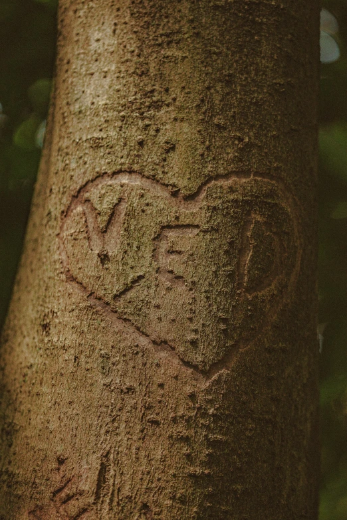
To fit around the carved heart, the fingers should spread nineteen centimetres.
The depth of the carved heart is fifty-three centimetres.
